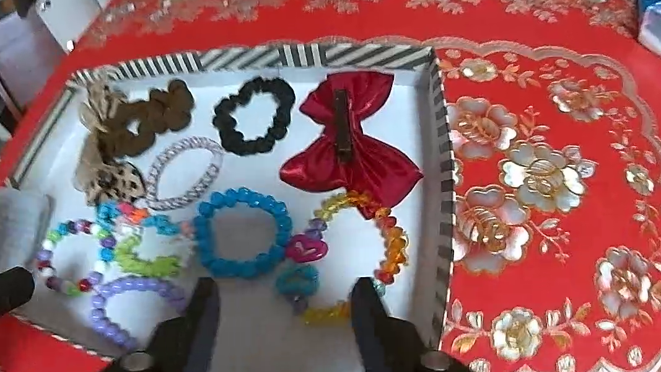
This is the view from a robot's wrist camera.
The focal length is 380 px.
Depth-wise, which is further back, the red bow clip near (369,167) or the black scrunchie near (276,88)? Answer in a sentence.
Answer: In this photo, of the red bow clip near (369,167) and the black scrunchie near (276,88), the more distant one is the black scrunchie.
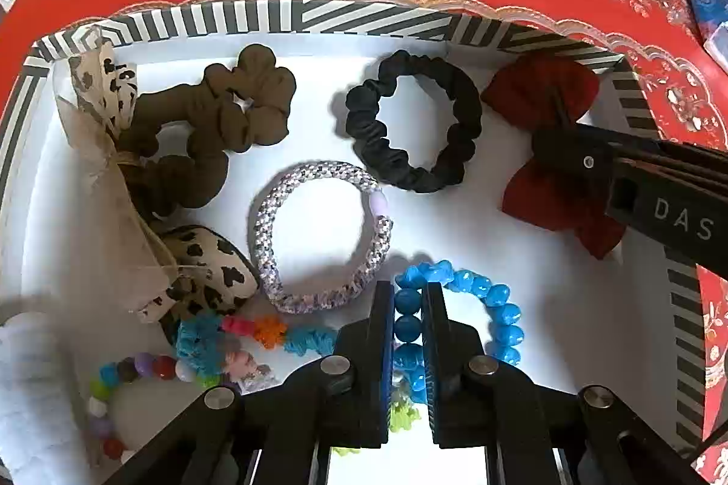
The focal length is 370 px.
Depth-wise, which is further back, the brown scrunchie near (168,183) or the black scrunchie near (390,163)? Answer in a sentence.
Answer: In this photo, of the brown scrunchie near (168,183) and the black scrunchie near (390,163), the more distant one is the black scrunchie.
